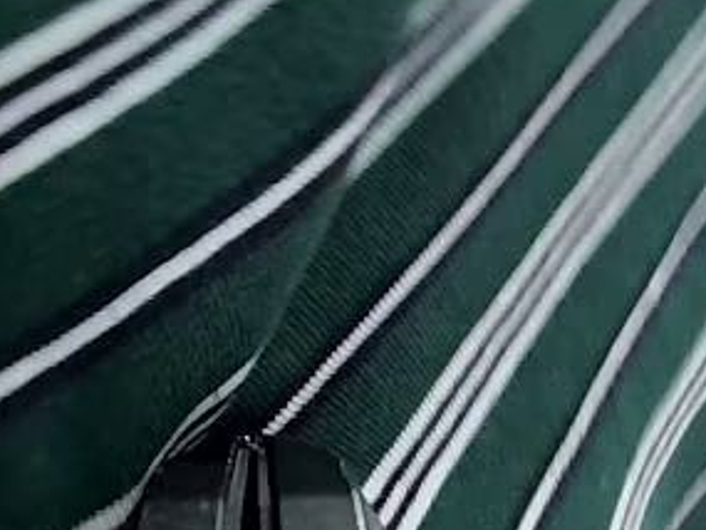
In three-dimensional space, how far apart are the point at (258, 291) and the point at (370, 325)? -> Around 2.0 centimeters.
Distance from camera to the point at (258, 291): does it exceed 20 centimeters? -> No.
Measured from the camera, is the point at (655, 80) farther than the point at (214, 268)? -> Yes.
please estimate depth for the point at (204, 132) -> Maybe 8.5 centimeters.
In this image, is the point at (370, 325) over 5.2 centimeters away from the camera? -> Yes.
Could you tell me how far apart the point at (630, 323) and the point at (204, 132) really are? -> 9.2 centimeters or so.
Which is nearer to the camera, would you say: the point at (630, 323) or the point at (258, 229)? -> The point at (258, 229), it seems.
